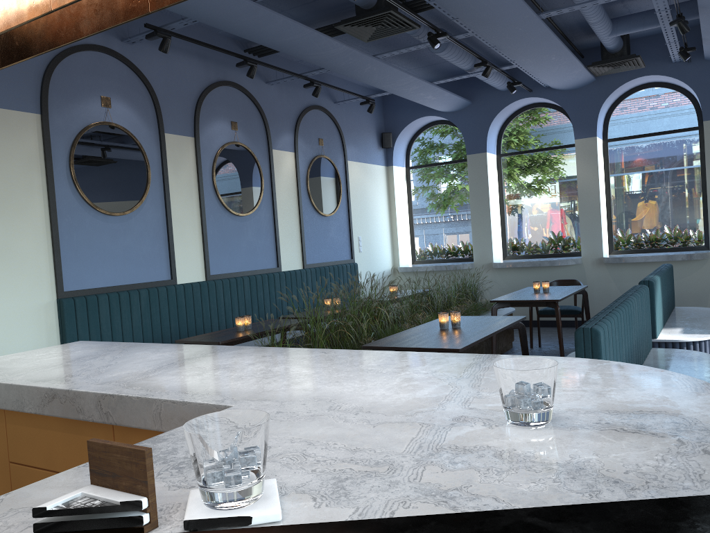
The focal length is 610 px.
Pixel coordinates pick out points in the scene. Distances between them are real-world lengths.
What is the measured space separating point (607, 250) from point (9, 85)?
25.3ft

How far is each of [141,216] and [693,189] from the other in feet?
23.6

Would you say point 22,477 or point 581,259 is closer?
point 22,477

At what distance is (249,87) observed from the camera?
7357 millimetres

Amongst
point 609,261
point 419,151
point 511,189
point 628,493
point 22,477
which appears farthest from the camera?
point 419,151

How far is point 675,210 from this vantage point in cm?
858

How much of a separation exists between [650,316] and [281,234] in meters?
4.46

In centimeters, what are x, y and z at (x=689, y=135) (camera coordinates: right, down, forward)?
(458, -179, 843)

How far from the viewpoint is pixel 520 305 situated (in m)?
6.28

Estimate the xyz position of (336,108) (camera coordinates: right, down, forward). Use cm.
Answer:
(-27, -231, 900)

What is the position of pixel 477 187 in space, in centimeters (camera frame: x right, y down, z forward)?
(189, -122, 951)

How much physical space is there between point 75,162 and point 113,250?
85 centimetres

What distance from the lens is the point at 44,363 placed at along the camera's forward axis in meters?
2.10

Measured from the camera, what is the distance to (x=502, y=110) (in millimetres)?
9234

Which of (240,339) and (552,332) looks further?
(552,332)

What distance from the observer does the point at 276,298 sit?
7.50 metres

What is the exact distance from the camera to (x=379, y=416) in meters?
1.18

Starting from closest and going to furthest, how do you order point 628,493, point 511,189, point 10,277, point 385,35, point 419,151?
point 628,493, point 10,277, point 385,35, point 511,189, point 419,151

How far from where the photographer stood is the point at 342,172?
9.07 m

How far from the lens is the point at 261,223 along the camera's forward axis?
7.44 meters

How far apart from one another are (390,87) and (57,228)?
4423 millimetres

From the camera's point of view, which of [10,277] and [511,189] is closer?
[10,277]

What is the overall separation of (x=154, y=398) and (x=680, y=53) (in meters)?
7.60
